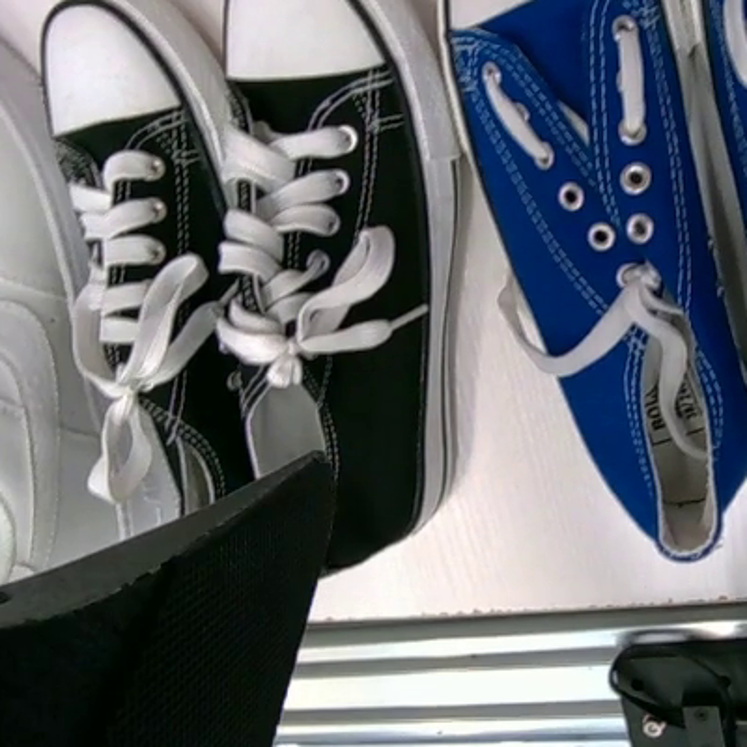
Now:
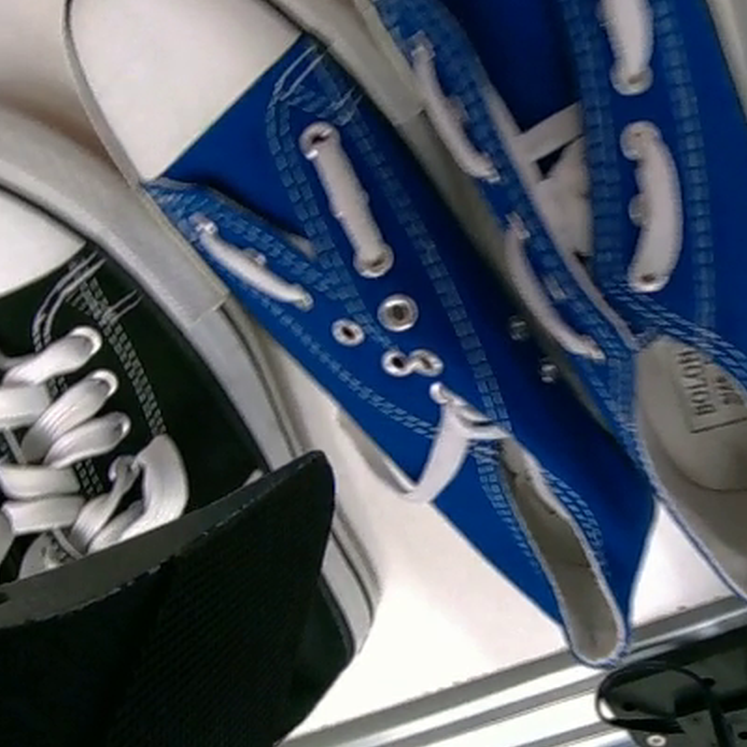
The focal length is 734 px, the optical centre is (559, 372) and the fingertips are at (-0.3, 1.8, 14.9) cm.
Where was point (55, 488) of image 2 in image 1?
[267, 245]
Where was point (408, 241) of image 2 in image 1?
[662, 129]
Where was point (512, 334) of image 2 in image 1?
[707, 241]
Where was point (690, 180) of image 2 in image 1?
out of view
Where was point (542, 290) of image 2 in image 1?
out of view
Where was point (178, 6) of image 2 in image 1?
out of view
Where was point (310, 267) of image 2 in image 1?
[566, 131]
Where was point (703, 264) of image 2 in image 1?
out of view
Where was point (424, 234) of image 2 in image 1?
[674, 130]
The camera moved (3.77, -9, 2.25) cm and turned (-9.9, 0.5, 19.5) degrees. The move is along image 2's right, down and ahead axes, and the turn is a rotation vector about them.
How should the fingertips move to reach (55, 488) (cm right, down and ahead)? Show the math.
Match in image 1: (267, 245)
Lens distortion: small
With the camera's turn undone = (267, 245) rotated by (9.9, -0.5, -19.5) degrees = (201, 223)
Shift in y = 223 - 488 = -265 px
Pixels from centre = 223 - 372 = -149 px
Depth = (focal length * move down - pixels from centre * move ahead) / shift = (734 * (-9) - (-149) * 2.25) / (-265) = (-6606 - (-335.25)) / (-265) = -6270.75 / (-265) = 23.7 cm
Right of the camera ≈ -16.5 cm
Down from the camera ≈ 3.8 cm
Offset = (right, down, depth) - fingertips = (-16.5, 3.8, 23.7) - (-0.3, 1.8, 14.9) = (-16.2, 2.0, 8.8) cm
Between the fingers? no
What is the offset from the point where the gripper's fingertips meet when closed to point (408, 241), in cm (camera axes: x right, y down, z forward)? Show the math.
Match in image 1: (662, 129)
Lens distortion: small
With the camera's turn undone = (662, 129) rotated by (9.9, -0.5, -19.5) degrees = (547, -41)
Shift in y = -41 - 241 = -282 px
Pixels from centre = -41 - 372 = -413 px
Depth = (focal length * move down - pixels from centre * move ahead) / shift = (734 * (-9) - (-413) * 2.25) / (-282) = (-6606 - (-929.25)) / (-282) = -5676.75 / (-282) = 20.1 cm
Right of the camera = (x - centre x) * depth / focal length = (408 - 559) * 20.1 / 734 = -4.1 cm
Down from the camera = (y - centre y) * depth / focal length = (241 - 372) * 20.1 / 734 = -3.6 cm
Offset = (right, down, depth) - fingertips = (-4.1, -3.6, 20.1) - (-0.3, 1.8, 14.9) = (-3.8, -5.4, 5.2) cm
Between the fingers? no
